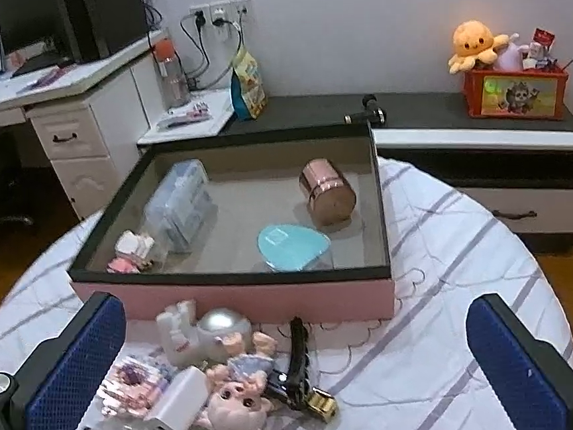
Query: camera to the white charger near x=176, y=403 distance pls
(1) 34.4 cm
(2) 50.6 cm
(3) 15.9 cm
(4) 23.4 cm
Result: 4
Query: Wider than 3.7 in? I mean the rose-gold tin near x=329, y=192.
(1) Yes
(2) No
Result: 2
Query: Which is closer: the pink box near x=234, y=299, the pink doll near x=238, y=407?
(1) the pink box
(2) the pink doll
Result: 2
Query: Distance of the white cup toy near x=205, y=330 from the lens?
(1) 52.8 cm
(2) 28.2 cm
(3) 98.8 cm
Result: 2
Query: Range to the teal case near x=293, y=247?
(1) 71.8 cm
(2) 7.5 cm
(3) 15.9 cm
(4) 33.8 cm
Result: 4
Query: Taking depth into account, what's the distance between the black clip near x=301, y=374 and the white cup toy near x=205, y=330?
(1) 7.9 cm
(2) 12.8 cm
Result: 1
